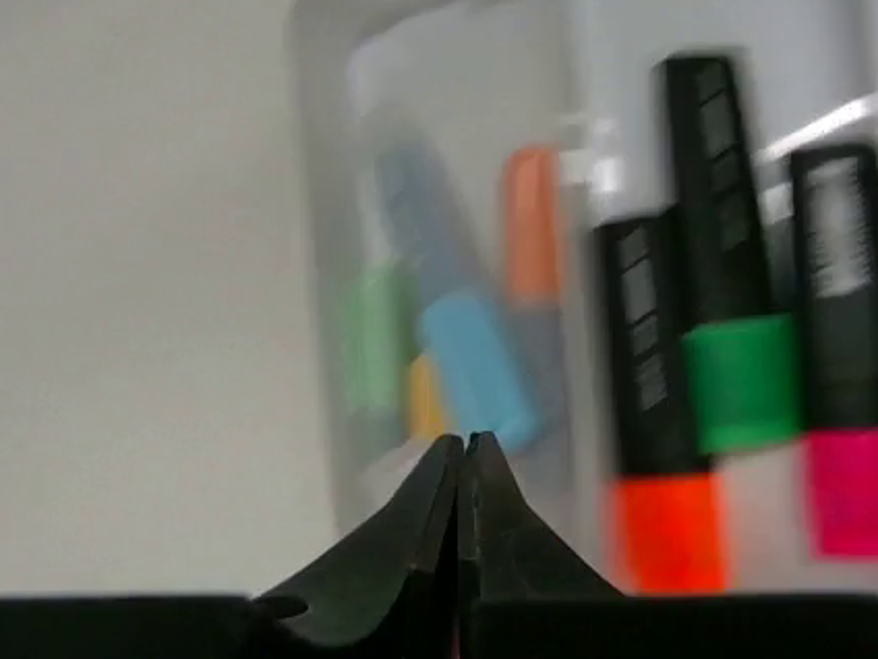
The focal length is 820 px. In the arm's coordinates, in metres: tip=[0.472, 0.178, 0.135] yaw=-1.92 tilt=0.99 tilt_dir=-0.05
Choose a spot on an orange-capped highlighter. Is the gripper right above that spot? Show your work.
Orange-capped highlighter: at (669, 525)
Going straight down, the gripper lands at: (595, 430)
Error right in the image ≈ 0.016 m
Error up in the image ≈ -0.026 m
Image right, in the arm's axes = (cos(yaw), sin(yaw)) = (cos(-1.92), sin(-1.92)) = (-0.342, -0.940)
Image up, in the arm's axes = (-sin(yaw), cos(yaw)) = (0.940, -0.342)
Move = error right · image right + error up · image up = 0.016 · (-0.342, -0.940) + (-0.026) · (0.940, -0.342) = (-0.030, -0.006) m
New position = tip + move = (0.472, 0.178) + (-0.030, -0.006) = (0.442, 0.172) m
Distance to move = √((-0.030)² + (-0.006)²) = 0.031 m
Lined up (within 0.02 m)? 0.031 ≥ 0.02, so no
